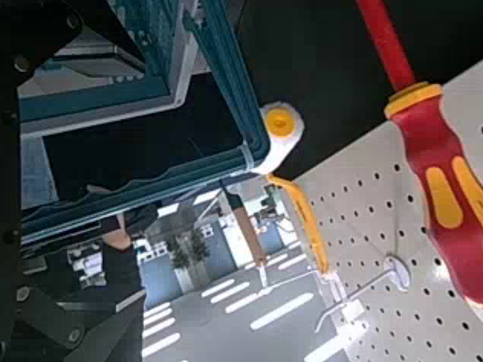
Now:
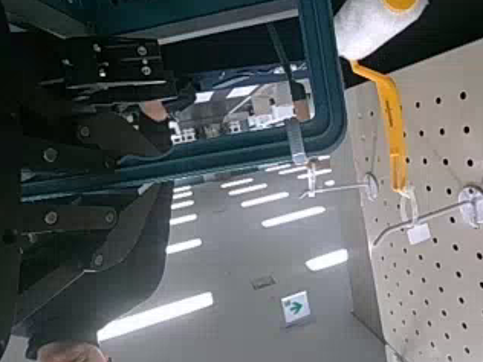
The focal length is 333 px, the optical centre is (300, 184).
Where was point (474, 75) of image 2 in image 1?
[362, 167]
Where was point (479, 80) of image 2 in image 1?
[366, 169]
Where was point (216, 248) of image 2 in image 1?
out of view
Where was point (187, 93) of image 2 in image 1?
[149, 212]
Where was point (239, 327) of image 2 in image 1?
out of view
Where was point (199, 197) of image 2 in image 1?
[180, 313]
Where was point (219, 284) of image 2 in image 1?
out of view
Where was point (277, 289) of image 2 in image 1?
out of view
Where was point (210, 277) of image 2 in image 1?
out of view
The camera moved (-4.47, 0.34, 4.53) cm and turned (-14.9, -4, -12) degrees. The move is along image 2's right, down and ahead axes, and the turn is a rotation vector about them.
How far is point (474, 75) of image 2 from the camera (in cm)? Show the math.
In image 1: (362, 167)
Lens distortion: small
With the camera's turn undone = (362, 167) rotated by (14.9, 4, 12) degrees = (401, 94)
Shift in x = 401 - 474 = -73 px
Pixels from centre = 401 - 300 = 101 px
Depth = (focal length * move right - pixels from centre * move ahead) / shift = (333 * (-4.47) - 101 * 4.53) / (-73) = (-1488.51 - 457.53) / (-73) = -1946.04 / (-73) = 26.7 cm
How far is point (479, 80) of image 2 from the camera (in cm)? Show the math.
In image 1: (366, 169)
Lens distortion: small
With the camera's turn undone = (366, 169) rotated by (14.9, 4, 12) degrees = (405, 97)
Shift in x = 405 - 479 = -74 px
Pixels from centre = 405 - 300 = 105 px
Depth = (focal length * move right - pixels from centre * move ahead) / shift = (333 * (-4.47) - 105 * 4.53) / (-74) = (-1488.51 - 475.65) / (-74) = -1964.16 / (-74) = 26.5 cm
